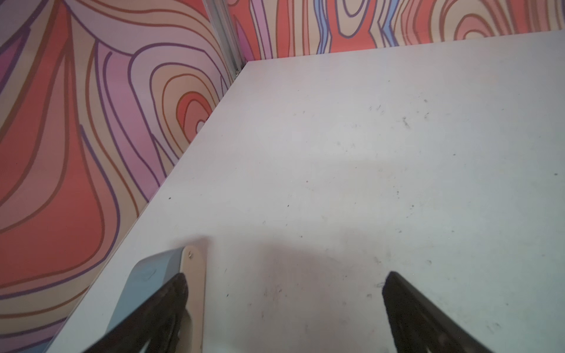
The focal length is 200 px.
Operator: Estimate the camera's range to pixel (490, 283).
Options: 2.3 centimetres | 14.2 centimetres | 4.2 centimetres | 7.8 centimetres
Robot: 14.2 centimetres
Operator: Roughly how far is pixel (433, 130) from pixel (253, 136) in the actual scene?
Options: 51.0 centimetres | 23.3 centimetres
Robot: 23.3 centimetres
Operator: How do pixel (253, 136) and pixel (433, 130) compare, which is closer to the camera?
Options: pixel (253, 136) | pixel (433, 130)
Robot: pixel (433, 130)
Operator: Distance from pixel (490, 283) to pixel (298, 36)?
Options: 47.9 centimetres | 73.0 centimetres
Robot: 47.9 centimetres
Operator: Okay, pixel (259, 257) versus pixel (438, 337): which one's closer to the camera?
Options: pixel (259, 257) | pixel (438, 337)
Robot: pixel (438, 337)
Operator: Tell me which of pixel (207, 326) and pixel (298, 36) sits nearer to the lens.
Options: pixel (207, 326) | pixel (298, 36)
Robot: pixel (207, 326)
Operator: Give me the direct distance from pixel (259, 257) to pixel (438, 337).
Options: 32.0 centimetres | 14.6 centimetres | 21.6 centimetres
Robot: 14.6 centimetres
